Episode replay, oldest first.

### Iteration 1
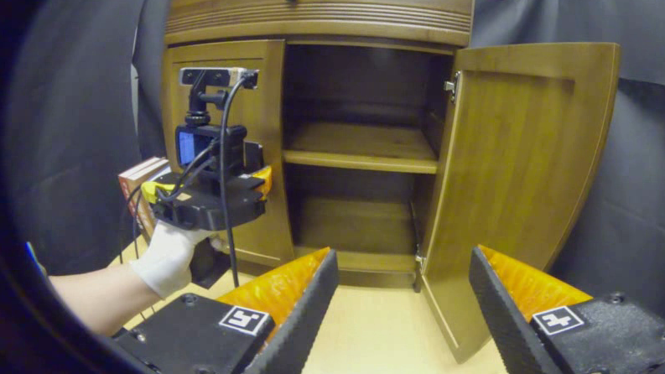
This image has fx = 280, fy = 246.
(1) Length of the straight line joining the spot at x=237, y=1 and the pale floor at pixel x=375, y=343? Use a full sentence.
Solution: The straight-line distance between the spot at x=237, y=1 and the pale floor at pixel x=375, y=343 is 77.9 cm.
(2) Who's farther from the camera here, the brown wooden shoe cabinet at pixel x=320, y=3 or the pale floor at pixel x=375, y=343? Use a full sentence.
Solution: Between the brown wooden shoe cabinet at pixel x=320, y=3 and the pale floor at pixel x=375, y=343, the greater distance from the camera belongs to the pale floor.
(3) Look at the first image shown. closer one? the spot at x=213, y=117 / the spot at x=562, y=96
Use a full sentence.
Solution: Measured from the camera, the closer of the spot at x=213, y=117 and the spot at x=562, y=96 is the spot at x=562, y=96.
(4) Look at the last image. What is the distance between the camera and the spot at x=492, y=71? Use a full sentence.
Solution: In camera coordinates, the spot at x=492, y=71 has a depth of 23.9 cm.

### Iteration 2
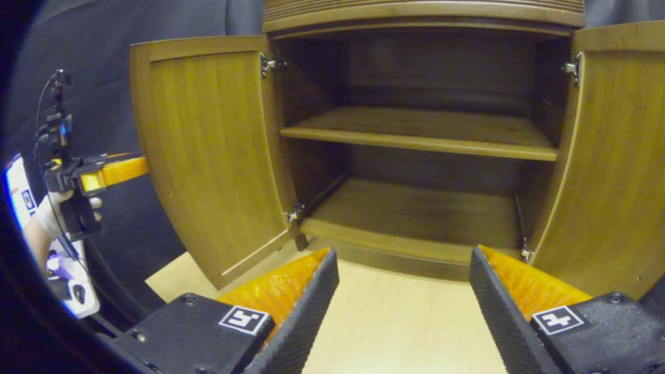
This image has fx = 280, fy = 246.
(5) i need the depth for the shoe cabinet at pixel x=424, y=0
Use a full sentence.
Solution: The camera sees the shoe cabinet at pixel x=424, y=0 at a depth of 28.4 cm.
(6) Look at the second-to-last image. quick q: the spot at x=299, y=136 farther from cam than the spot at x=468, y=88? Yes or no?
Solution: Yes
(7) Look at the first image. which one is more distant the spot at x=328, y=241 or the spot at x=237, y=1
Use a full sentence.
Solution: Comparing the spot at x=328, y=241 with the spot at x=237, y=1, the object at greater depth is the spot at x=328, y=241.
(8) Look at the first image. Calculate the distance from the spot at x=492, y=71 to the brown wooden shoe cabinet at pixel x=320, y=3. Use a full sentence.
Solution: distance from the spot at x=492, y=71 to the brown wooden shoe cabinet at pixel x=320, y=3 is roughly 28.6 cm
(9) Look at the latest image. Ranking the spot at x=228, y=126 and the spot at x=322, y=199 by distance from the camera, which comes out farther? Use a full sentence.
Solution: Comparing the spot at x=322, y=199 and the spot at x=228, y=126, the more distant object is the spot at x=322, y=199.
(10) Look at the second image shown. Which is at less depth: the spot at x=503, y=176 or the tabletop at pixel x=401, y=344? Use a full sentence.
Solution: Between the spot at x=503, y=176 and the tabletop at pixel x=401, y=344, the one that comes first in depth is the tabletop at pixel x=401, y=344.
